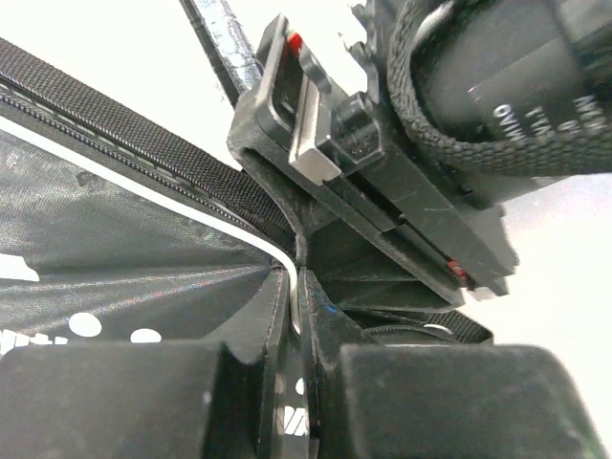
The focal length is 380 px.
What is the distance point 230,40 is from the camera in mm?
197

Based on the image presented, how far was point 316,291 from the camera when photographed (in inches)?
4.64

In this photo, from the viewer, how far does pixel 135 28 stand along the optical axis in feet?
0.632

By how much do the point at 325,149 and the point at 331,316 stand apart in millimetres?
45

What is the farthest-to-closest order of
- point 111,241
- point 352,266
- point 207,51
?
1. point 207,51
2. point 111,241
3. point 352,266

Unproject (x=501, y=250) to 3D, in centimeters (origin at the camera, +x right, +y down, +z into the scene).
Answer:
(5.5, 0.5, 10.1)

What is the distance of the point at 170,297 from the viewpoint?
0.539ft

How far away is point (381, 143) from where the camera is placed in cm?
7.2

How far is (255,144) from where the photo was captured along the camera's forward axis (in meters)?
0.080

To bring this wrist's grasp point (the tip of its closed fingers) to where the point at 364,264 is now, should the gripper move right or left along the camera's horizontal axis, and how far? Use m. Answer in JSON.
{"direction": "right", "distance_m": 0.025}

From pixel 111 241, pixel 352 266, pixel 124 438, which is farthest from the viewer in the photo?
pixel 111 241

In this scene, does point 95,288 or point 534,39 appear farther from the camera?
point 95,288

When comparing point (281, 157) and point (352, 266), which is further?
point (352, 266)

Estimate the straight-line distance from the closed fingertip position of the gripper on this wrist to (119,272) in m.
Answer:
0.081

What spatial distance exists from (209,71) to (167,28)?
30mm

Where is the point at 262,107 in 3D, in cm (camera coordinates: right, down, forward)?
(-0.7, -2.5, 7.4)

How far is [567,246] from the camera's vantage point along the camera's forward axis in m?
0.255

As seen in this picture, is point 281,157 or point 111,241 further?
point 111,241

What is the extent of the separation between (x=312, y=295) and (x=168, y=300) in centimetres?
8.0

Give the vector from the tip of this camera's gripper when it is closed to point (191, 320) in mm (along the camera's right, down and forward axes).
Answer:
(-45, 20, 14)

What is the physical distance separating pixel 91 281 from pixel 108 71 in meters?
0.108

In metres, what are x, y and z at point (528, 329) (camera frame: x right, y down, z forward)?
(0.156, 0.065, 0.252)

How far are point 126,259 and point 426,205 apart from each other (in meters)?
0.133

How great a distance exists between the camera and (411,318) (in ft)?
0.629

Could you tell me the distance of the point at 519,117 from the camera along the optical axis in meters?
0.075

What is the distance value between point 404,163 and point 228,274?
10.8 cm

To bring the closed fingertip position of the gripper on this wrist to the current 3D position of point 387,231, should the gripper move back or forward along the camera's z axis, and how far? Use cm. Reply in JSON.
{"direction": "back", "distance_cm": 5.0}
